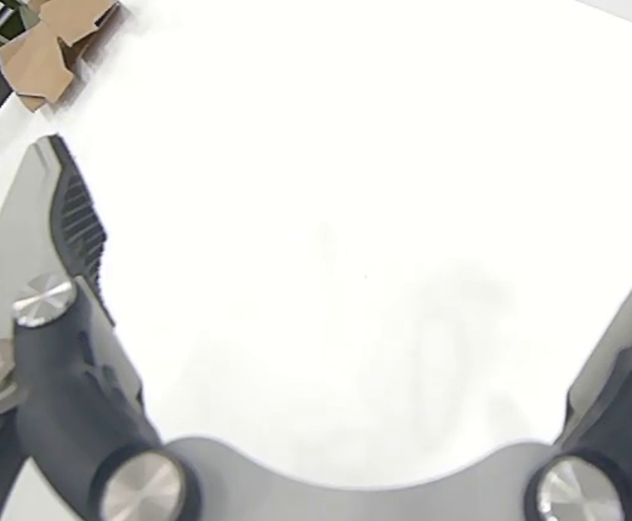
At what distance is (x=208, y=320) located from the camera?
430 mm

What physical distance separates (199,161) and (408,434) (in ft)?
0.894

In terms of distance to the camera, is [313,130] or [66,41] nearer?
[313,130]

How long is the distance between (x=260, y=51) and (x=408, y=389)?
29.8 centimetres

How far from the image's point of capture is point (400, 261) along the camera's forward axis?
347 millimetres

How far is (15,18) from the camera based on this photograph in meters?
1.066

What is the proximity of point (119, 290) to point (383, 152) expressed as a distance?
24.9cm

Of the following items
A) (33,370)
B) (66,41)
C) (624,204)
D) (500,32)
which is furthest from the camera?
(66,41)

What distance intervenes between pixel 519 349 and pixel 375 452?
0.094 m

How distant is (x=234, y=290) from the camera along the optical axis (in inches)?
16.63

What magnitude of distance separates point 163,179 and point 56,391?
44.3cm

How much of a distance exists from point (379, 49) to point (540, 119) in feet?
0.458

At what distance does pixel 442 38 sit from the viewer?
14.36 inches

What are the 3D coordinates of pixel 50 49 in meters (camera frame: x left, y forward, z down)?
(0.301, 0.640, -0.233)

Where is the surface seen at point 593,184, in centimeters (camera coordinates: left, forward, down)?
(-14.1, 28.5, -3.6)

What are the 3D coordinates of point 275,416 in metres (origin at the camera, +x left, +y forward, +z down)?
(0.024, 0.376, 0.087)

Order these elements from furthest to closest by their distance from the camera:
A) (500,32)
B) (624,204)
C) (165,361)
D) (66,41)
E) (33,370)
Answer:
(66,41)
(165,361)
(500,32)
(624,204)
(33,370)

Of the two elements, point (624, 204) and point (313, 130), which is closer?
point (624, 204)

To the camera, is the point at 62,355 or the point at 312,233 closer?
the point at 62,355

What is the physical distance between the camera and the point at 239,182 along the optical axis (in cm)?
44.6

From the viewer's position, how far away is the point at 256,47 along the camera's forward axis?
0.477m

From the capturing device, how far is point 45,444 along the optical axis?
0.252ft

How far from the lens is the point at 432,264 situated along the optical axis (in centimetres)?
33.4
